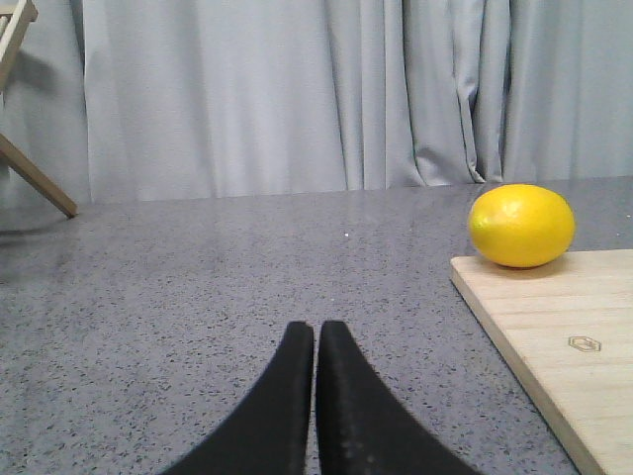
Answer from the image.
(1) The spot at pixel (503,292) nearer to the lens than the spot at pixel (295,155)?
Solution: yes
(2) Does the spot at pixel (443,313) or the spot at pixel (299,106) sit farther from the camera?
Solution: the spot at pixel (299,106)
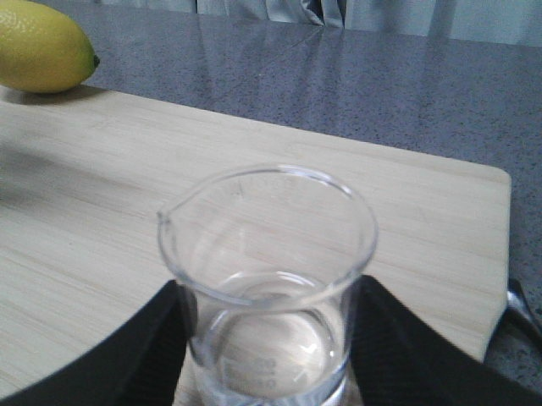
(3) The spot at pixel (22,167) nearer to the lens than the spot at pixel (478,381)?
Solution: no
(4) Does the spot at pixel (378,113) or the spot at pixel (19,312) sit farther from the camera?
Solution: the spot at pixel (378,113)
